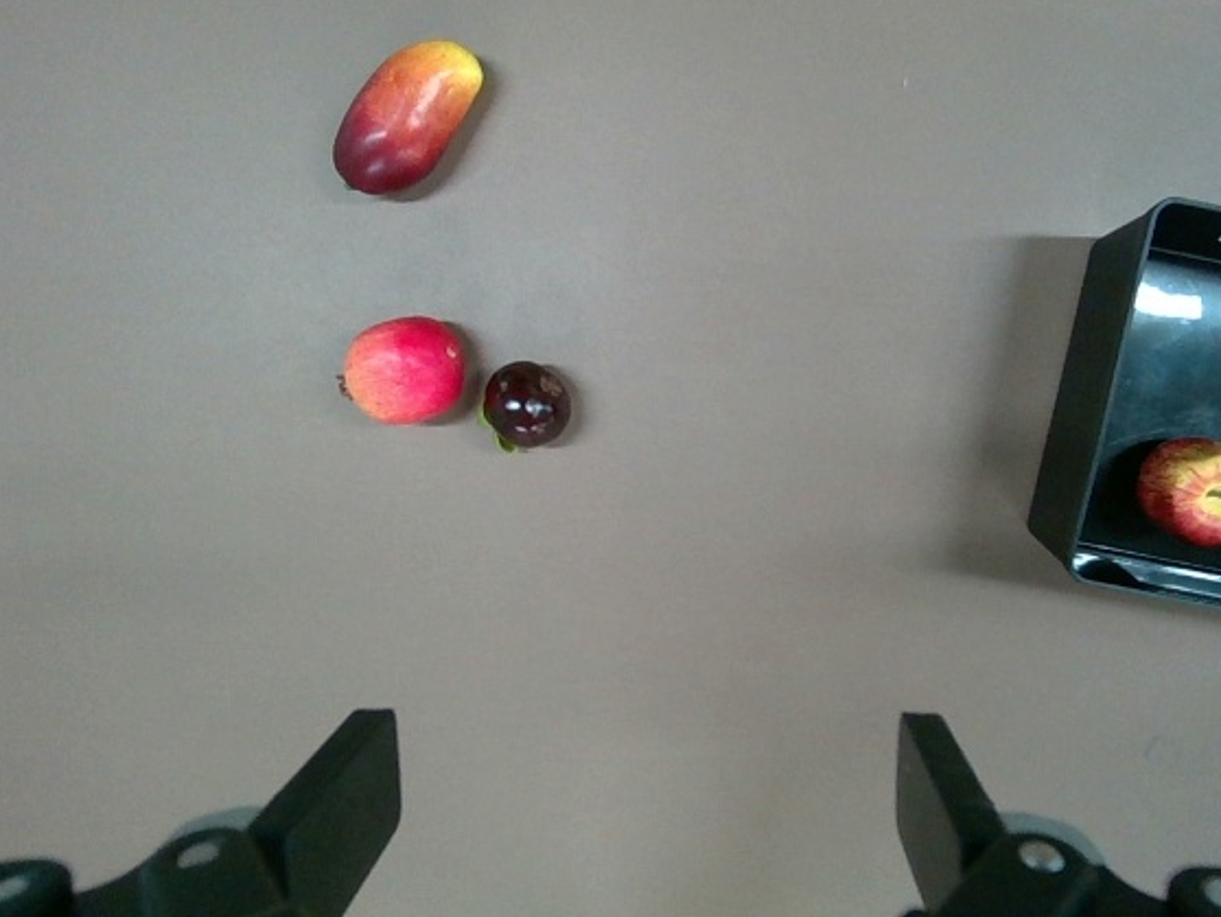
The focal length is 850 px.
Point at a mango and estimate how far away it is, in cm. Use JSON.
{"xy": [403, 114], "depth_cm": 55.7}
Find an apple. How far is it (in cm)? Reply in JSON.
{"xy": [1198, 486], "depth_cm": 55.7}
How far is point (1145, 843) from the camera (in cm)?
65.2
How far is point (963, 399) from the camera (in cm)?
62.1
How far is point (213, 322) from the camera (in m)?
0.628
